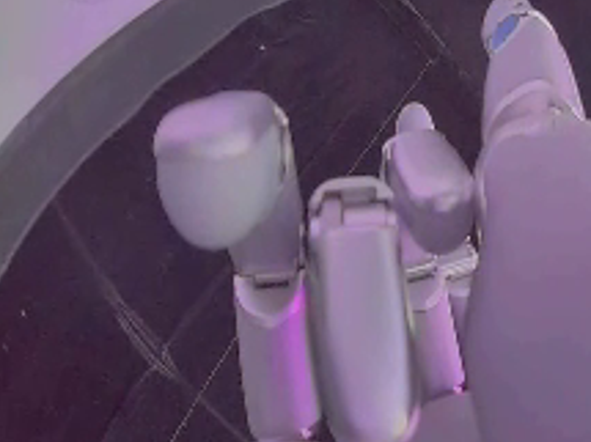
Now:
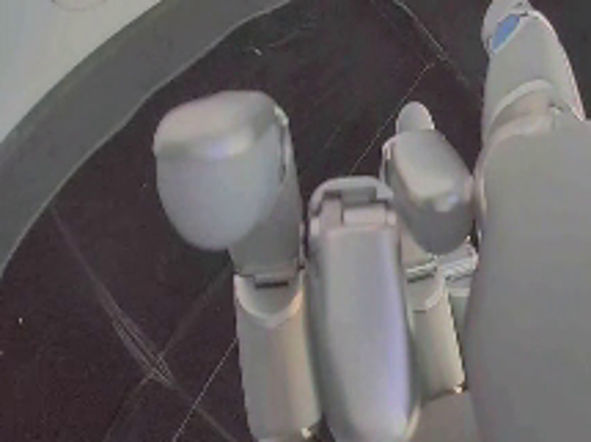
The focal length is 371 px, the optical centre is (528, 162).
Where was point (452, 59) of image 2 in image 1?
[454, 55]
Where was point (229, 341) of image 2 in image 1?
[230, 337]
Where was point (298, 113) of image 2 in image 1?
[300, 110]
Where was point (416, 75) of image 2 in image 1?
[418, 71]
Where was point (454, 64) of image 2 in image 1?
[457, 60]
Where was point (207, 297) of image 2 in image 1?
[210, 292]
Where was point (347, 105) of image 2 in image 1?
[351, 100]
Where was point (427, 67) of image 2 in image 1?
[430, 62]
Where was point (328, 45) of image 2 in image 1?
[331, 40]
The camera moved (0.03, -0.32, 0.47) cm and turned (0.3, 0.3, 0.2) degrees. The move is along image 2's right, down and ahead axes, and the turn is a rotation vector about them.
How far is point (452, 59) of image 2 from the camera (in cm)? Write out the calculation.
Match in image 1: (454, 55)
Lens distortion: too large to triangulate
Depth by eye ≈ 94.3 cm
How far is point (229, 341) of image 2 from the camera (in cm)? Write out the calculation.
Match in image 1: (230, 337)
Lens distortion: too large to triangulate
Depth by eye ≈ 50.5 cm
